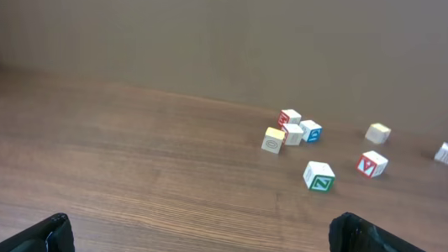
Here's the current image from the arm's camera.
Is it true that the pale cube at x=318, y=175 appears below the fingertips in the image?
No.
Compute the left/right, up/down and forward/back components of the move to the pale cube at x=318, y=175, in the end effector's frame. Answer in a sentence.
Measured from the fingertips in gripper coordinates, the pale cube at x=318, y=175 lies 15.7 centimeters to the right, 15.2 centimeters down and 24.4 centimeters forward.
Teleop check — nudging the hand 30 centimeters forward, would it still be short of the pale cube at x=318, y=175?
no
